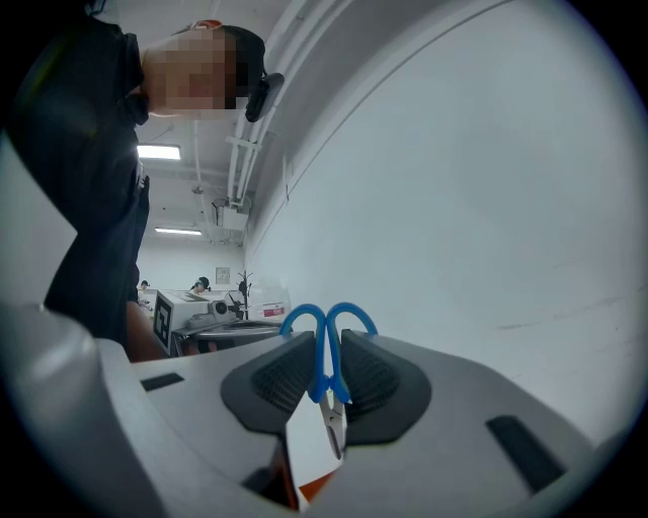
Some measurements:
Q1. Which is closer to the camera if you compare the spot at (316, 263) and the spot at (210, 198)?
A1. I'd say the spot at (316, 263).

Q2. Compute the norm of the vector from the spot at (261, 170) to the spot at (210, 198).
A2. Just about 131.8 cm.

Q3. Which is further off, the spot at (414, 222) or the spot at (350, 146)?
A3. The spot at (350, 146) is farther.

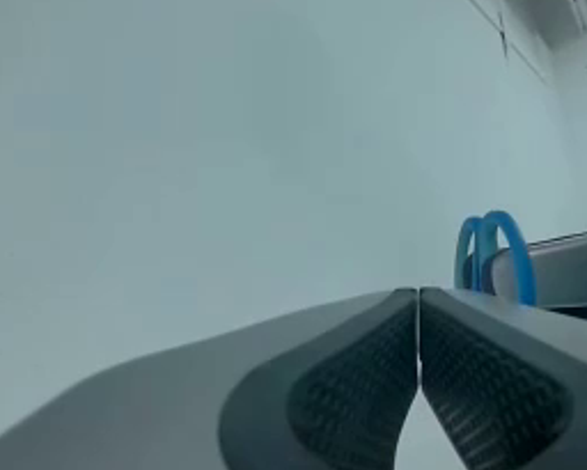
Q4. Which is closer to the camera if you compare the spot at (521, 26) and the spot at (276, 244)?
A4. I'd say the spot at (276, 244).

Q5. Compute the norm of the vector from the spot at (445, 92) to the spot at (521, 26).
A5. Just about 142.9 cm.

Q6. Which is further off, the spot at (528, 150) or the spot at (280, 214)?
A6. The spot at (528, 150) is farther.

